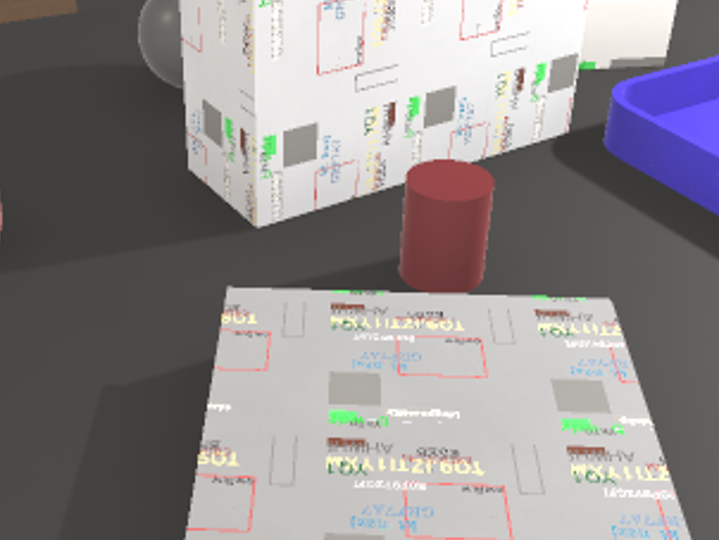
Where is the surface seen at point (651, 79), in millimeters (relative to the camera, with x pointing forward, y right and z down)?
(557, 141, -92)

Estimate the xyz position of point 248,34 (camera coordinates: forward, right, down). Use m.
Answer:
(0.430, -0.042, -0.090)

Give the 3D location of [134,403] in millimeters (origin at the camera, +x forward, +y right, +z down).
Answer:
(374, -76, 45)

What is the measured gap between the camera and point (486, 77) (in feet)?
1.669

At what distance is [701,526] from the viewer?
0.338 meters

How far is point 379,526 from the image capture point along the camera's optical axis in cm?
29.5

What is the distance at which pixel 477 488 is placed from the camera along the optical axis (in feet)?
1.014

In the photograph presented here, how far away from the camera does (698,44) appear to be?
0.665m

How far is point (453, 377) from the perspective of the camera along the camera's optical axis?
350 millimetres

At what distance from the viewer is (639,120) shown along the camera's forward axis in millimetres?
522

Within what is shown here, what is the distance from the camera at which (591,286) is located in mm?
446

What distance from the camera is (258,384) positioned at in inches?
13.51
